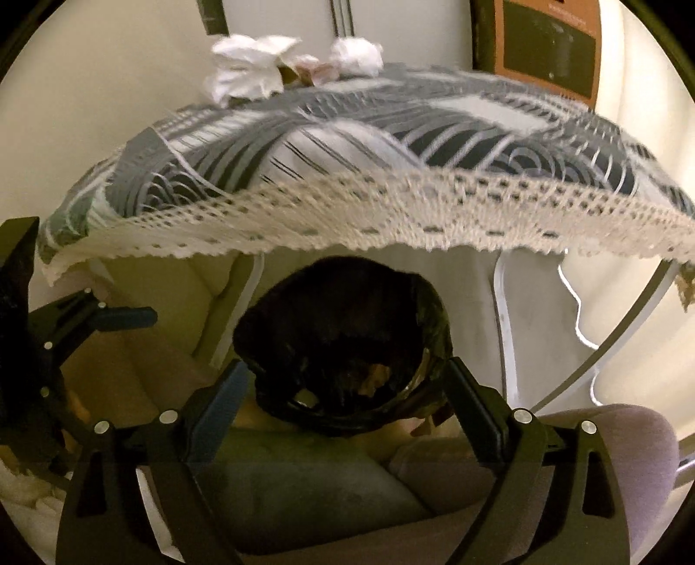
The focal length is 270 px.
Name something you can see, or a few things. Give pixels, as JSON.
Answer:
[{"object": "brown box", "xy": [547, 44]}]

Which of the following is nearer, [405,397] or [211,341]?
[405,397]

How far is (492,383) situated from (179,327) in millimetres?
1065

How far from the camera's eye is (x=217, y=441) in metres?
0.075

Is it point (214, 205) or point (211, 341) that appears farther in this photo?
point (211, 341)

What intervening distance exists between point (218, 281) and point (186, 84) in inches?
31.99

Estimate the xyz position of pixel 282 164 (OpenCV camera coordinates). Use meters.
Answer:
(-0.028, -0.060, 0.115)

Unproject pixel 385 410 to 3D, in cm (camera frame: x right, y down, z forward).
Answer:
(5.4, 14.4, 29.7)

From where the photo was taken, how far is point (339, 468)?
0.835 feet

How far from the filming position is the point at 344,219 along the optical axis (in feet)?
0.424

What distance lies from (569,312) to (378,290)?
908mm

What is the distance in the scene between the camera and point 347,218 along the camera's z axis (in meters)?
0.128

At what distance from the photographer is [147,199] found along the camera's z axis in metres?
0.138

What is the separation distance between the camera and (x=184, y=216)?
144 millimetres

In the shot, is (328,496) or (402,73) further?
(402,73)

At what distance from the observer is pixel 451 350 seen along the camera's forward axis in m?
0.320

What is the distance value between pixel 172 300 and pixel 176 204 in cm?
83.5

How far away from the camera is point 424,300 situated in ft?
1.084
